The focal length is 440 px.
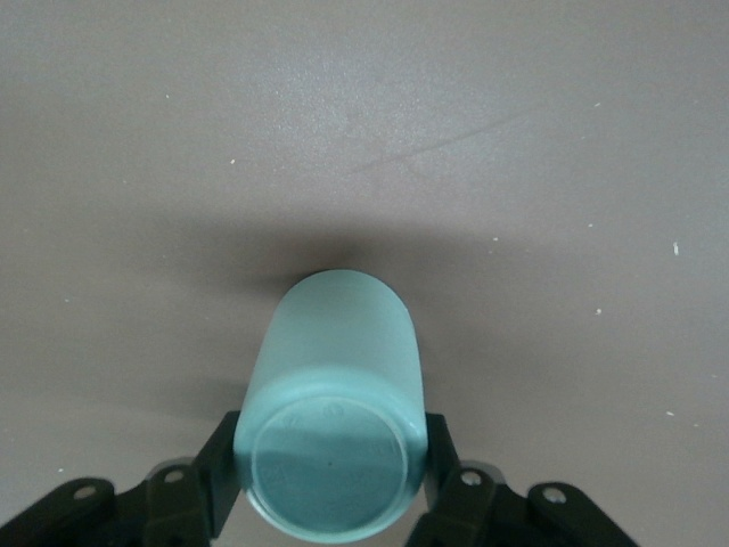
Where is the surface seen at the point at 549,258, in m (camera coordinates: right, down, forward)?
(0.081, -0.008, 0.194)

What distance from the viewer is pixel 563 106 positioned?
7.16 inches

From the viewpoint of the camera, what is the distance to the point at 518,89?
0.181m

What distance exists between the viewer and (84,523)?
9.7 centimetres

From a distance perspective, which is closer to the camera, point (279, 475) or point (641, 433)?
point (279, 475)

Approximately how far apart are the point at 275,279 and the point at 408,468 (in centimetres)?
10.5

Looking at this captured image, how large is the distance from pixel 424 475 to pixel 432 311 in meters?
0.082

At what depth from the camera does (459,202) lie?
19.0 cm

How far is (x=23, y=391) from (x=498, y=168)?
0.243 meters

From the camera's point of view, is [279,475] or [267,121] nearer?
[279,475]

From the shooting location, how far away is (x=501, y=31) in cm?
17.6

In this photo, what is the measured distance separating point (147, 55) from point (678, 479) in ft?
1.024

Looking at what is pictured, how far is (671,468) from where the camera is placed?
0.705 feet

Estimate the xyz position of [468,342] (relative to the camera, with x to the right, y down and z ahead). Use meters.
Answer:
(0.047, 0.031, 0.202)

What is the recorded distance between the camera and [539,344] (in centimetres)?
20.3

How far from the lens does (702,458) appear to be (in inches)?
8.42

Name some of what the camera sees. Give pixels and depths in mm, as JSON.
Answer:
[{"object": "sage-green cup", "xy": [333, 426], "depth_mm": 120}]

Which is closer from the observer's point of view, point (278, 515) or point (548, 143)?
point (278, 515)
